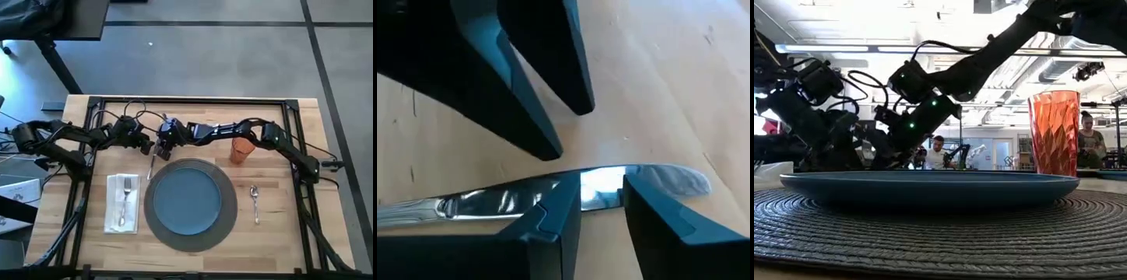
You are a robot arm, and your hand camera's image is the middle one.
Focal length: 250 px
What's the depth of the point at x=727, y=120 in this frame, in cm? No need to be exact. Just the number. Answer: 13
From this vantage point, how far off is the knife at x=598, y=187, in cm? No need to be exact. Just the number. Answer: 12
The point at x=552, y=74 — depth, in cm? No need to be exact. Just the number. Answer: 13
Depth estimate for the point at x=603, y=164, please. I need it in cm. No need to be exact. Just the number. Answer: 12
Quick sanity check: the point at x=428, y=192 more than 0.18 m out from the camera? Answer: Nope.
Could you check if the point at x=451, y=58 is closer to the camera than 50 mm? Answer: Nope.
